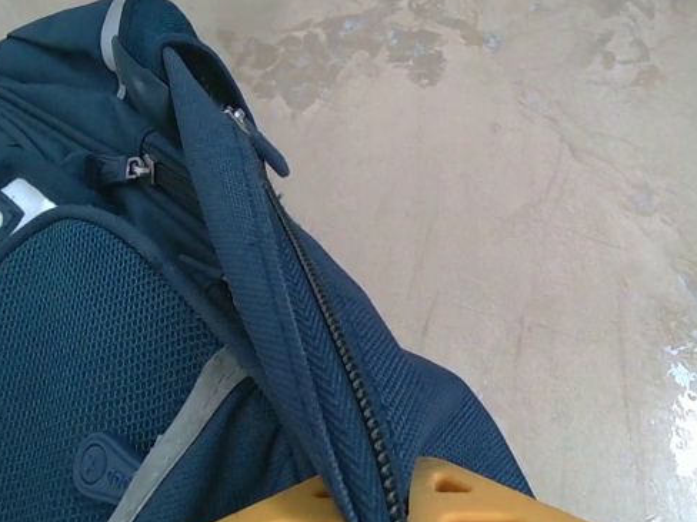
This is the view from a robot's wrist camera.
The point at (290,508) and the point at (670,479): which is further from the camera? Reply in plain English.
The more distant is the point at (670,479).
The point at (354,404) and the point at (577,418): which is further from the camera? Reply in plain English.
The more distant is the point at (577,418).
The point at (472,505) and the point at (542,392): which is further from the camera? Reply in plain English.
The more distant is the point at (542,392).
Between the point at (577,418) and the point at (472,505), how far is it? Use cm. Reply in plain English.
About 18.4 centimetres apart.
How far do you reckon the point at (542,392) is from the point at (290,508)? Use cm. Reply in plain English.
Somewhere around 19.3 centimetres.
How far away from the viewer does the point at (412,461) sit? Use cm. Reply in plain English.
I'd say 7.8 centimetres.
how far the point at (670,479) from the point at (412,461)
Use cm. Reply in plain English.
Looks like 19.1 centimetres.
